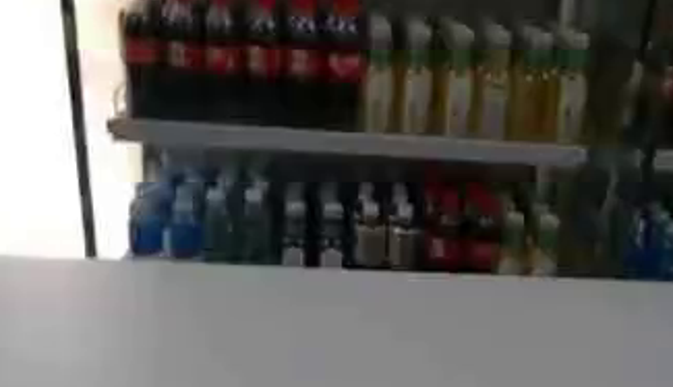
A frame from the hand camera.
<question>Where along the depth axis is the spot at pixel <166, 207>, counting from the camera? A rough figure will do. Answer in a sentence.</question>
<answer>The camera is separated from the spot at pixel <166, 207> by 1.36 m.</answer>
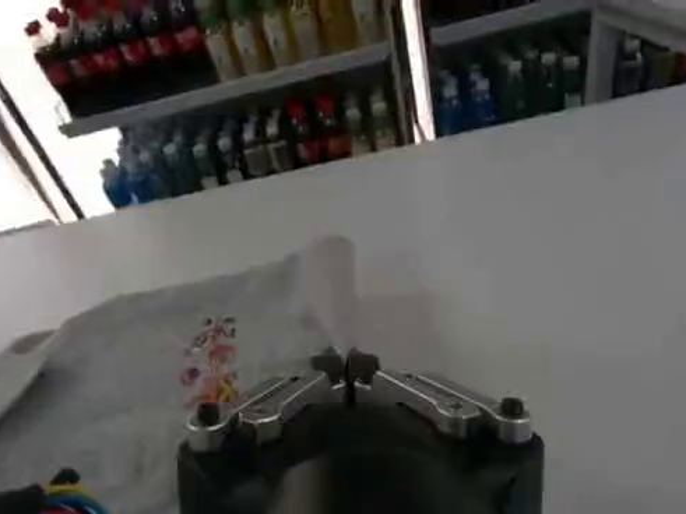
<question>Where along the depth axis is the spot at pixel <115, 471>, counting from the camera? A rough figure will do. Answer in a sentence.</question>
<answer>The camera is separated from the spot at pixel <115, 471> by 0.22 m.</answer>
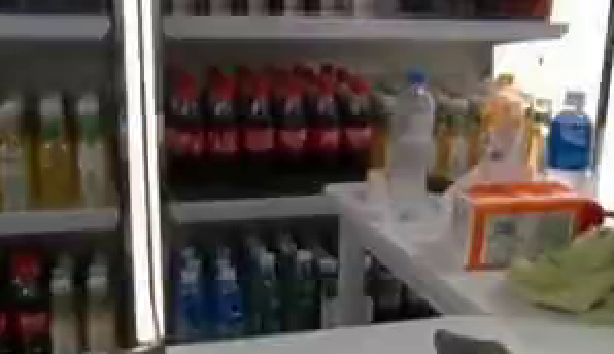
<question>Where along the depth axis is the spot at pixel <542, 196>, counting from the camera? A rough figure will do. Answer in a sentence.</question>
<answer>The camera is separated from the spot at pixel <542, 196> by 0.84 m.</answer>
